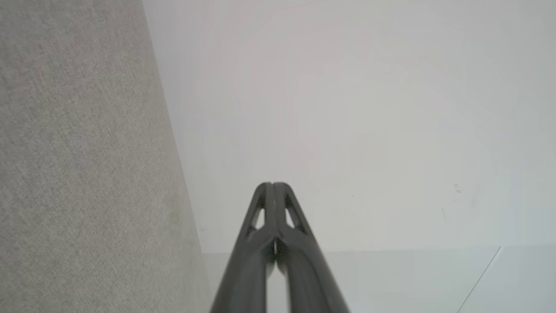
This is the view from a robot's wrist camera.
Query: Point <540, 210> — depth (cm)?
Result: 67.7 cm, roughly.
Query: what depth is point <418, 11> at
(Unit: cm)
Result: Roughly 48.4 cm from the viewpoint.
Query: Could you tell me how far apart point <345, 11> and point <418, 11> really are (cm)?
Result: About 12.3 cm.
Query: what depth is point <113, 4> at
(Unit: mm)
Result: About 257 mm.
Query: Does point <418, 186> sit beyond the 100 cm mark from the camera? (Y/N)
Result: N
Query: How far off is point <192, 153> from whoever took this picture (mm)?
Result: Around 625 mm.
